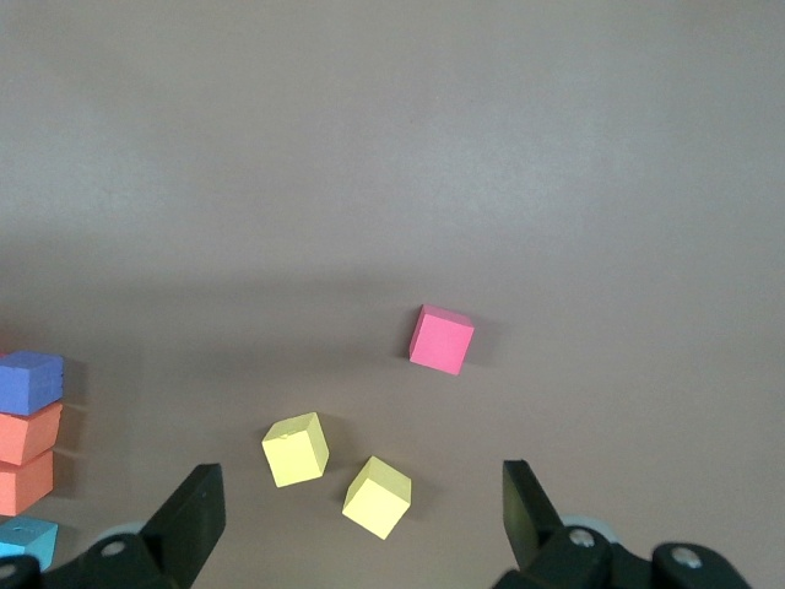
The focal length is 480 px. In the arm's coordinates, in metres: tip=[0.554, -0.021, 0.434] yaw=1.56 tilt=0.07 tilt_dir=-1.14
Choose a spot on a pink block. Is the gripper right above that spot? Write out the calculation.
Pink block: at (443, 331)
Going straight down, the gripper lands at: (404, 293)
Error right in the picture ≈ 0.045 m
Error up in the picture ≈ -0.037 m
Picture right, in the arm's axes = (cos(yaw), sin(yaw)) = (cos(1.56), sin(1.56)) = (0.011, 1.000)
Picture up, in the arm's axes = (-sin(yaw), cos(yaw)) = (-1.000, 0.011)
Move = error right * picture right + error up * picture up = 0.045 * (0.011, 1.000) + (-0.037) * (-1.000, 0.011) = (0.037, 0.045) m
Goal = tip + move = (0.554, -0.021) + (0.037, 0.045) = (0.591, 0.024) m
Distance to move = sqrt(0.037^2 + 0.045^2) = 0.058 m
Lined up (within 0.02 m)? 0.058 >= 0.02, so no
